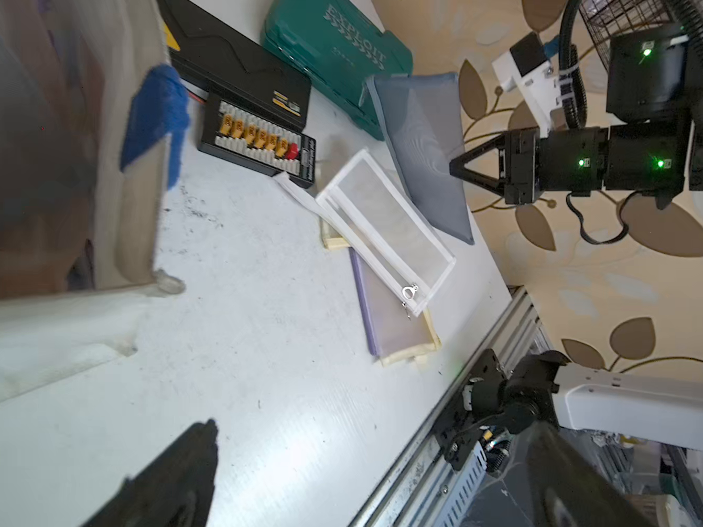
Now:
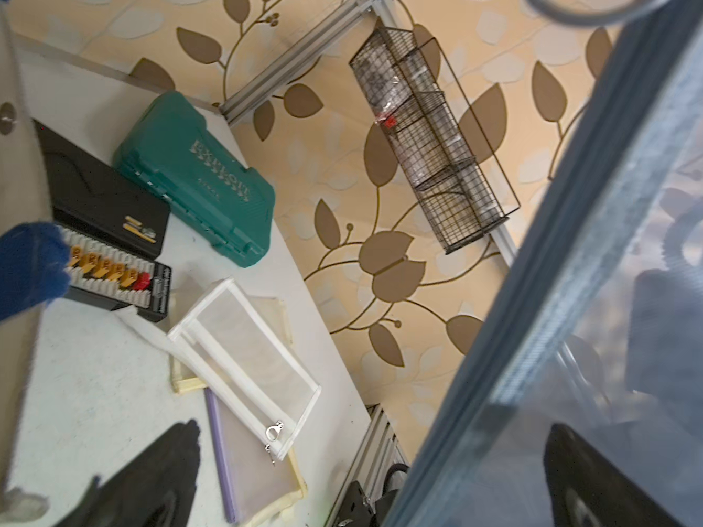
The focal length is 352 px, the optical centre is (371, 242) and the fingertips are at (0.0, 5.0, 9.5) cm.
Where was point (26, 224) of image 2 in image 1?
[153, 67]
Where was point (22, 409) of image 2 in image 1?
[158, 216]
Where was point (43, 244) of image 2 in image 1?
[164, 84]
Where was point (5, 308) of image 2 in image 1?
[147, 140]
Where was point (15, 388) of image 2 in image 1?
[154, 200]
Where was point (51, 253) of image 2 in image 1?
[169, 90]
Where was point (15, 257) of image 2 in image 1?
[150, 96]
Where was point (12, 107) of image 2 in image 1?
out of view
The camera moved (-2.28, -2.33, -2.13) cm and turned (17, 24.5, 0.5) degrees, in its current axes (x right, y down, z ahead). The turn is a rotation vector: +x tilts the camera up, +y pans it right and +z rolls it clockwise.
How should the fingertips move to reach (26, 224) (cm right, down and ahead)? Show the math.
Same point in image 1: (153, 67)
Lens distortion: small
With the camera's turn undone = (153, 67) rotated by (-17, -24.5, -0.5) degrees = (-99, 138)
Parallax in x = -99 - 26 = -125 px
Pixels from centre = -99 - 371 = -470 px
Depth = (focal length * move right - pixels from centre * move ahead) / parallax = (352 * (-2.28) - (-470) * (-2.13)) / (-125) = (-802.56 - 1001.1) / (-125) = -1803.66 / (-125) = 14.4 cm
Right of the camera = (x - centre x) * depth / focal length = (26 - 371) * 14.4 / 352 = -14.1 cm
Down from the camera = (y - centre y) * depth / focal length = (224 - 242) * 14.4 / 352 = -0.7 cm
Offset = (right, down, depth) - fingertips = (-14.1, -0.7, 14.4) - (0.0, 5.0, 9.5) = (-14.1, -5.7, 4.9) cm
Between the fingers? no
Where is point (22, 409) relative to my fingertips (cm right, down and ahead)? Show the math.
Same point in image 1: (158, 216)
Lens distortion: small
With the camera's turn undone = (158, 216) rotated by (-17, -24.5, -0.5) degrees = (-159, 342)
Parallax in x = -159 - 22 = -181 px
Pixels from centre = -159 - 371 = -530 px
Depth = (focal length * move right - pixels from centre * move ahead) / parallax = (352 * (-2.28) - (-530) * (-2.13)) / (-181) = (-802.56 - 1128.9) / (-181) = -1931.46 / (-181) = 10.7 cm
Right of the camera ≈ -10.7 cm
Down from the camera ≈ 4.8 cm
Offset = (right, down, depth) - fingertips = (-10.7, 4.8, 10.7) - (0.0, 5.0, 9.5) = (-10.7, -0.2, 1.2) cm
Between the fingers? no
